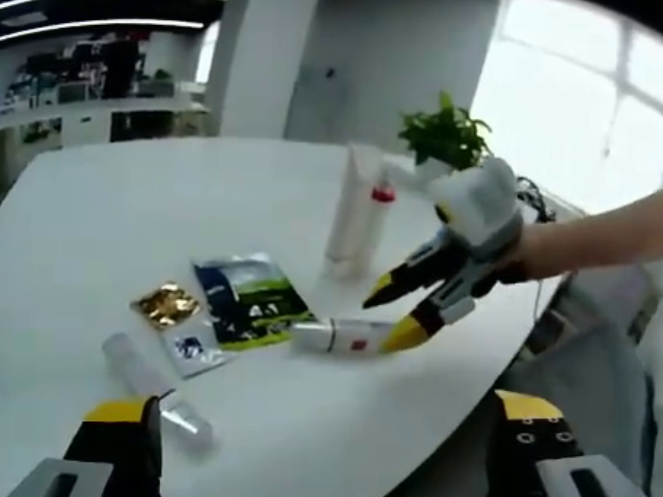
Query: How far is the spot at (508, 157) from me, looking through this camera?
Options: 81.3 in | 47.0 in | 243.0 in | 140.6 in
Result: 81.3 in
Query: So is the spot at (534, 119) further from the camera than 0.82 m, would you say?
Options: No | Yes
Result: Yes
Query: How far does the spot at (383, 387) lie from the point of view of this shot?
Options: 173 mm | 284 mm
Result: 284 mm
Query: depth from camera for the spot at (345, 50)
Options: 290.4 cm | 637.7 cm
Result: 290.4 cm
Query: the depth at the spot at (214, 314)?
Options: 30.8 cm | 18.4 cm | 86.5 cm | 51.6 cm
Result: 30.8 cm
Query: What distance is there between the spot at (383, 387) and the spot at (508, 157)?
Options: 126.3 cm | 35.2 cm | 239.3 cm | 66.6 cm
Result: 239.3 cm
